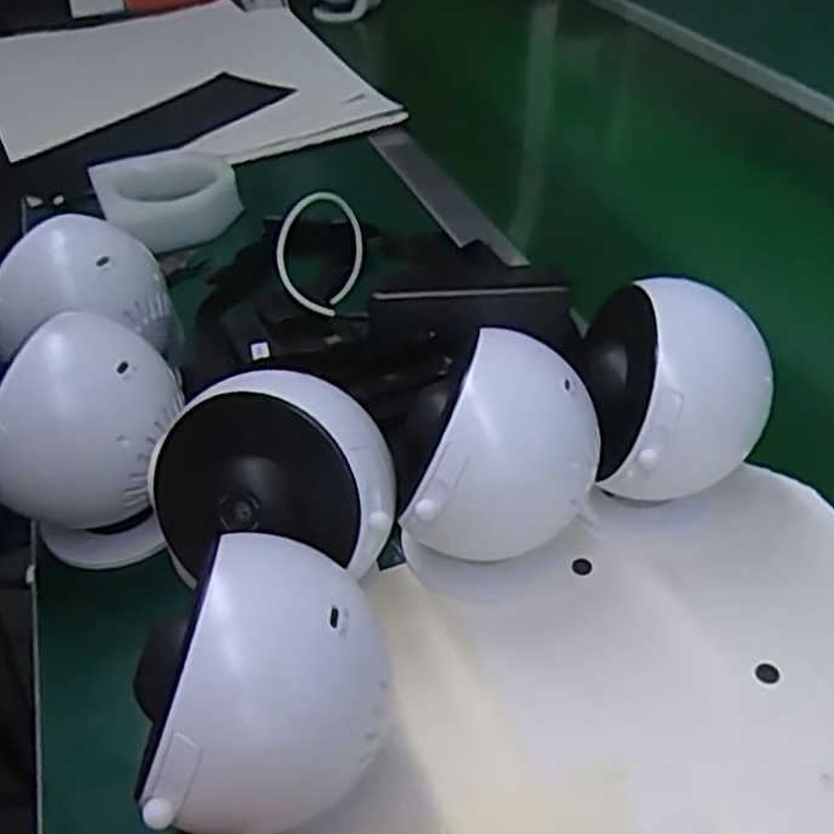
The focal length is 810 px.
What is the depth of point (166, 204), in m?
0.694
